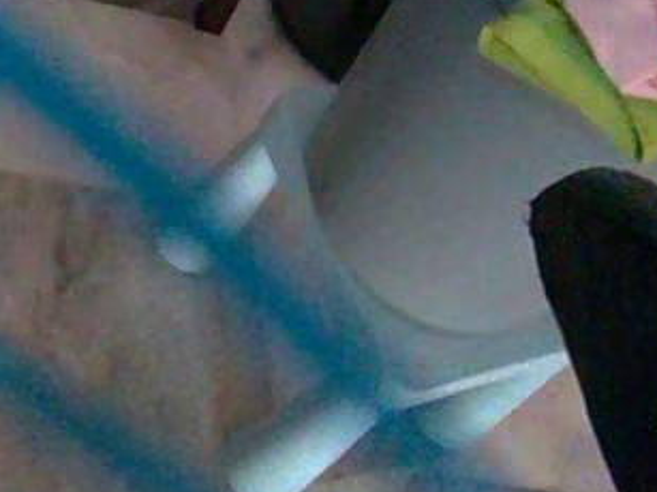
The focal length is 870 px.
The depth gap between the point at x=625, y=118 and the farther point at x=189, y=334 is 48.8 cm.
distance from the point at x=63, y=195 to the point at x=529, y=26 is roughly 62.6 cm
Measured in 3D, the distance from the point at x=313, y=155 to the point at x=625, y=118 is 31.4 cm.
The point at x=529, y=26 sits 44.4 cm from the camera.
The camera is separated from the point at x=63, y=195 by 92.7 cm.
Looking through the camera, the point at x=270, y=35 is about 118.2 cm away.
